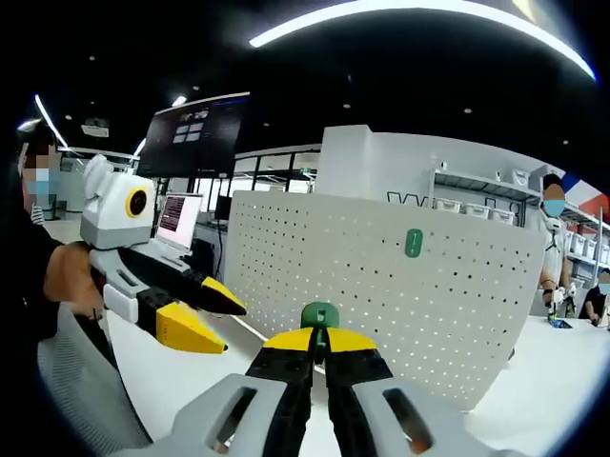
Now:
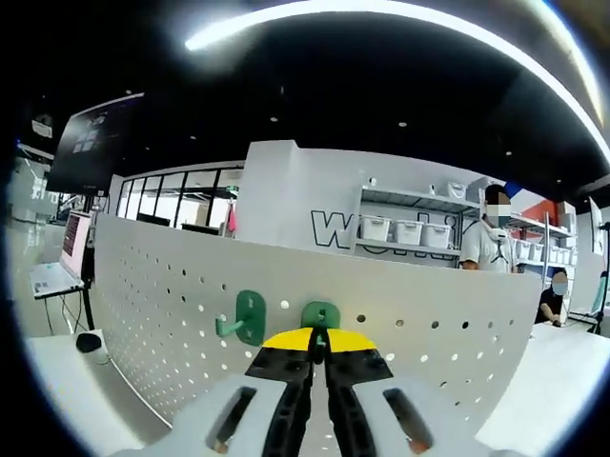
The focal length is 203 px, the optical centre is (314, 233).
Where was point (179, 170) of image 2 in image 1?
[252, 155]
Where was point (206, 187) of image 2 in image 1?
[279, 169]
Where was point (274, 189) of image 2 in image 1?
[352, 172]
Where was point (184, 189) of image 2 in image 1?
[257, 173]
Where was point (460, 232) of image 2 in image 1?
[523, 220]
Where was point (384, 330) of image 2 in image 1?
[470, 245]
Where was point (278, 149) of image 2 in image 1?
[353, 133]
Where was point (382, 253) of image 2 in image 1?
hidden
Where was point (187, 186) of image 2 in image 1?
[260, 169]
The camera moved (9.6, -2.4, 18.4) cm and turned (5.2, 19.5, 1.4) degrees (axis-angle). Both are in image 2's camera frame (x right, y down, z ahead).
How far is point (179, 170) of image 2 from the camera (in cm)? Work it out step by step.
Same point in image 1: (252, 155)
Lens distortion: too large to triangulate
Estimated depth ≈ 395.6 cm
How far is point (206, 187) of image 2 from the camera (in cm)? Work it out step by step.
Same point in image 1: (279, 169)
Lens distortion: too large to triangulate
Estimated depth ≈ 380.8 cm
